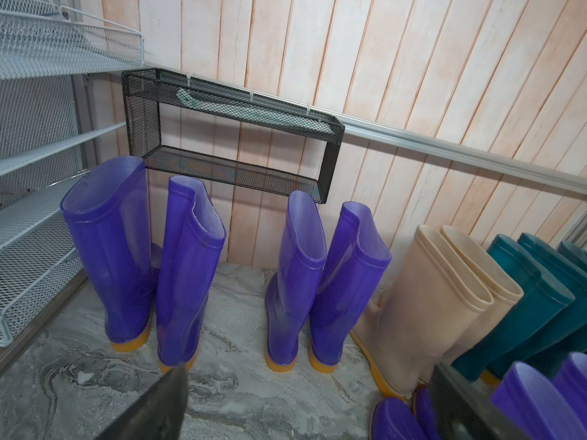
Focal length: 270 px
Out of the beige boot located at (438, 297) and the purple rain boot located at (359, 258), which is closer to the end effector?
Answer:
Go with the purple rain boot.
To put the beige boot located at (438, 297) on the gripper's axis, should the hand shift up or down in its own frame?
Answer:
Move the gripper down.
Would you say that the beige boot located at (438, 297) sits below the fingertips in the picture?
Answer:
No.
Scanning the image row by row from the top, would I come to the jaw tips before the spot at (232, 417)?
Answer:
Yes.
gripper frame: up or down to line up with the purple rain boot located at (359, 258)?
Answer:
Go down.
